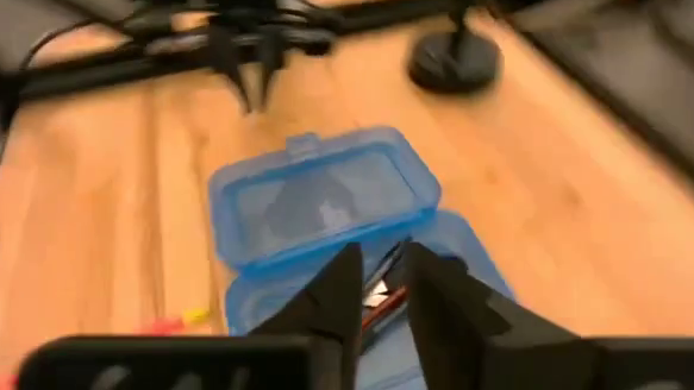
How far is pixel (638, 236) from where the picture was taken in cm? Round it. Leave out the unit.
36
Range to pixel (88, 250) in cm? Round it. Leave out the unit.
37
Quick one: depth of pixel (383, 240) in cm? Round it. Leave out the unit.
35
